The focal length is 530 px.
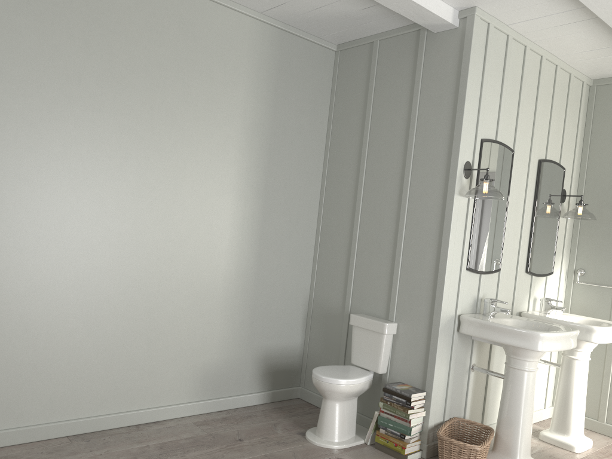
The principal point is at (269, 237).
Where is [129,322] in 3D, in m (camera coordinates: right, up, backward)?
(-0.86, -0.52, -3.24)

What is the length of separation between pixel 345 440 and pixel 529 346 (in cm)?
125

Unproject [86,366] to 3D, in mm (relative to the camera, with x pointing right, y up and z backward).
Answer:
(-1068, -755, -3096)

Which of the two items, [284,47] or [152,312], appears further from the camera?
[284,47]

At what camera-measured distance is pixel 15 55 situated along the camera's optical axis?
272 centimetres

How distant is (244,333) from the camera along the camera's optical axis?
3.80 metres

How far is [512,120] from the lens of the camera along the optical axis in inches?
141

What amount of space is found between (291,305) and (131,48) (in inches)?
83.9

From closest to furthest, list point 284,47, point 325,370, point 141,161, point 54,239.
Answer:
point 54,239
point 141,161
point 325,370
point 284,47

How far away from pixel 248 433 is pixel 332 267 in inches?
53.0

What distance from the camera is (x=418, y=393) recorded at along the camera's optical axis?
10.5 feet

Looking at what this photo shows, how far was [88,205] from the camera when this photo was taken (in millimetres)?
3022

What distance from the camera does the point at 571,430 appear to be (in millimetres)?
3691

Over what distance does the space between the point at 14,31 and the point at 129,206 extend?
3.59 ft

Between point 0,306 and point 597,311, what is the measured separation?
13.9 feet

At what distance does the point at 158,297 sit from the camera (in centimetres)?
335

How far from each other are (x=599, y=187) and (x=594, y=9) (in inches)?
71.1

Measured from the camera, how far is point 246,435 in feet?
10.9

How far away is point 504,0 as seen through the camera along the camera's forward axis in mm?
3080

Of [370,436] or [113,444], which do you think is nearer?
[113,444]

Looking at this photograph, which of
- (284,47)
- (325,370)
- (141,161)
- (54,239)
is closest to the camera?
(54,239)

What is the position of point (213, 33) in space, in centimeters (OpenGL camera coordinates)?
(-36, 133, -343)

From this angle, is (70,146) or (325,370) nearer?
(70,146)
